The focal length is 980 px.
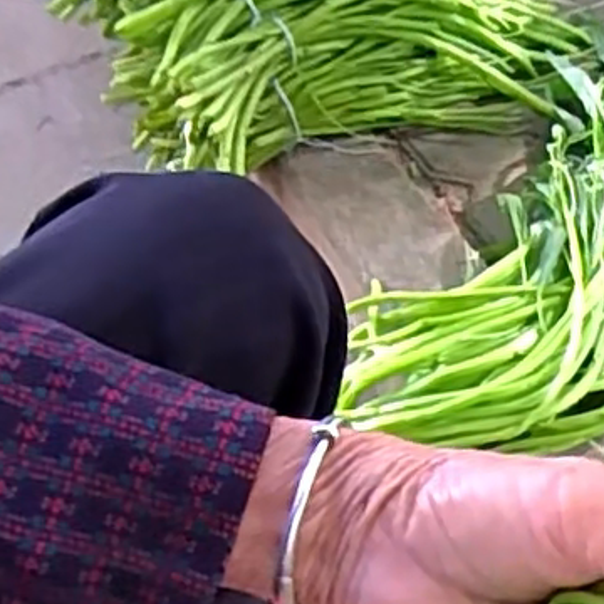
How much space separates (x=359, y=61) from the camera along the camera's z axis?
2.746 feet

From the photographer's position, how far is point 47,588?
10.70 inches

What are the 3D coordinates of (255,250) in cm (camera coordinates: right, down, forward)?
(-1.5, -1.8, 34.1)

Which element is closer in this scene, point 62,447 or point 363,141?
point 62,447

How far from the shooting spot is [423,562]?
0.806 feet

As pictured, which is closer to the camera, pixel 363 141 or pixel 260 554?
pixel 260 554

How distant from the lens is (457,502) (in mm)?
240

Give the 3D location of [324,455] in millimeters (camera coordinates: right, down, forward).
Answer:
(7, 42, 270)

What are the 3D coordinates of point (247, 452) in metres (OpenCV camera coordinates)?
(-0.014, 0.040, 0.271)

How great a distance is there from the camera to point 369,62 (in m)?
0.839

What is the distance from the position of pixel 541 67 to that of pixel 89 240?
2.127 feet

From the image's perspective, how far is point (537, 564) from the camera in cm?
22.7

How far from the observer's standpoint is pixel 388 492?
0.256 m

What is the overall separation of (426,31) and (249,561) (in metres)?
0.663

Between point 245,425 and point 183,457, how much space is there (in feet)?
0.063

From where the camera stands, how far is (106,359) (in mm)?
288

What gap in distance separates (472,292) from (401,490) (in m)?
0.449

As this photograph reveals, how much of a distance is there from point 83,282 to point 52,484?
8.9cm

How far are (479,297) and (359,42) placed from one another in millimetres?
277

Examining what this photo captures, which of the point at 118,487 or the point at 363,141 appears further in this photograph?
the point at 363,141

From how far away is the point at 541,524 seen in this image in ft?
0.726
